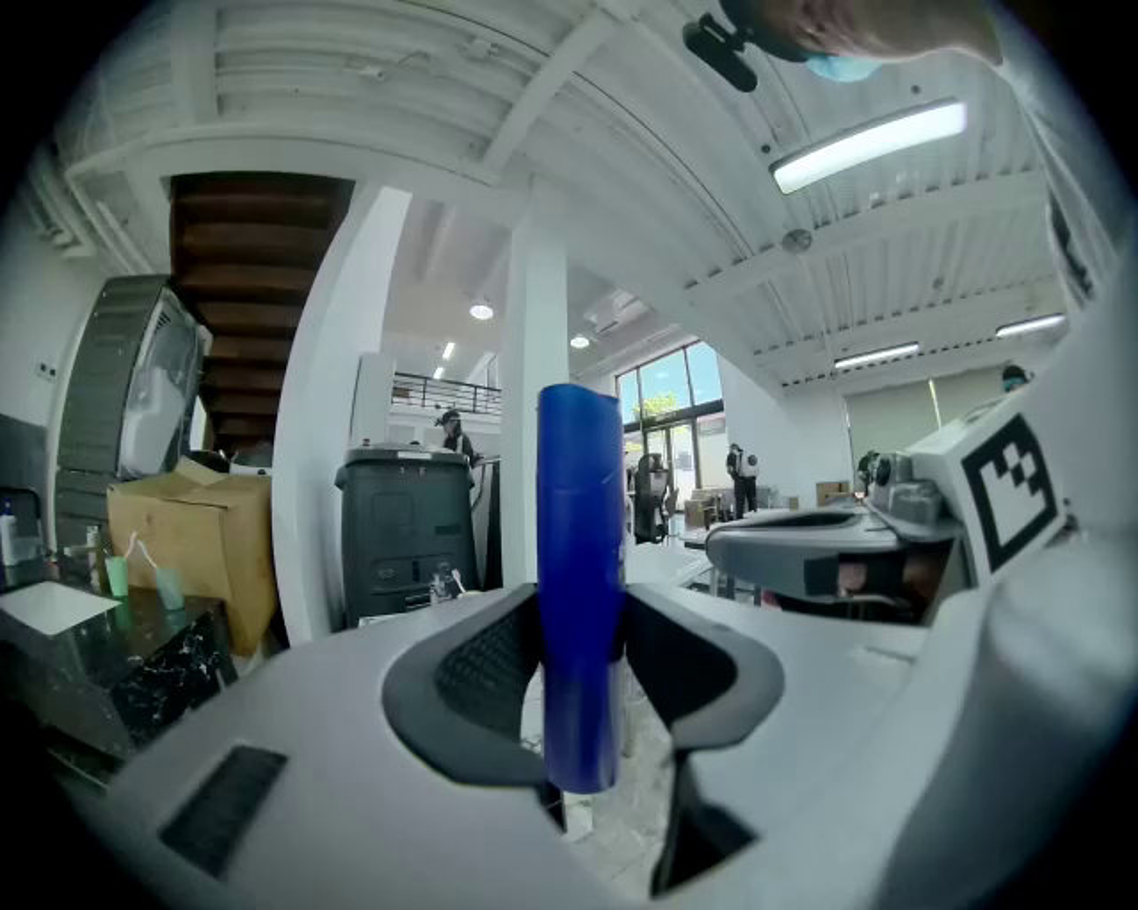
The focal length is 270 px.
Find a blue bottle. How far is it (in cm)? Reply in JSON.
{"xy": [582, 589], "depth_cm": 8.4}
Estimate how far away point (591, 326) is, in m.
5.971
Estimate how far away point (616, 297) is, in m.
4.861
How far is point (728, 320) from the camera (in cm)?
259.4
